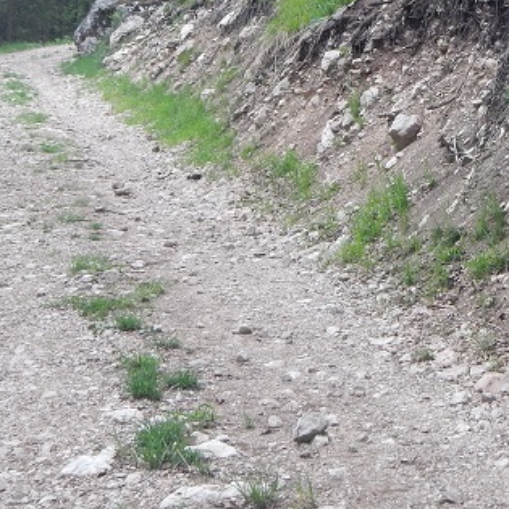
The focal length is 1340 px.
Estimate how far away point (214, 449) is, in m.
4.50
